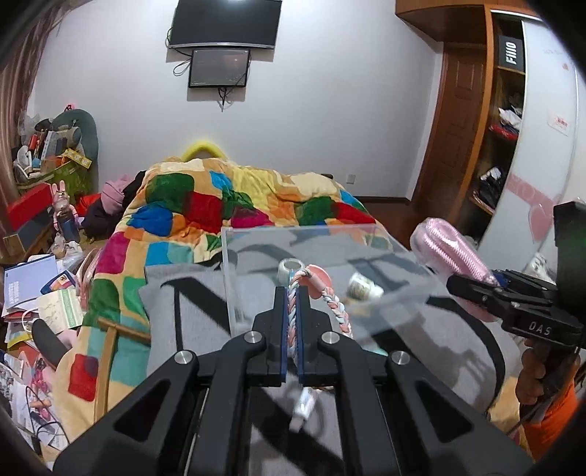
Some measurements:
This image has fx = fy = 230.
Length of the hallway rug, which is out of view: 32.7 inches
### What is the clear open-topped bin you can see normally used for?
It is normally used for storing and carrying things.

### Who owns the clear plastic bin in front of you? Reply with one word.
Unknown

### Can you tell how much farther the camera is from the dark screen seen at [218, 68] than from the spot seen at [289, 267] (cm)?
79.1

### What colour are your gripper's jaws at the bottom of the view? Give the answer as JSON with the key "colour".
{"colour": "black"}

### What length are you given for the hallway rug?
The hallway rug is given as 32.7 inches long.

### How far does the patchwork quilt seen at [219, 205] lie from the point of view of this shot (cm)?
70.2

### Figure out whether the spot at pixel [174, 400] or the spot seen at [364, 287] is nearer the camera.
spot at pixel [174, 400]

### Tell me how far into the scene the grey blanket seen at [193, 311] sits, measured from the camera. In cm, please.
25.0

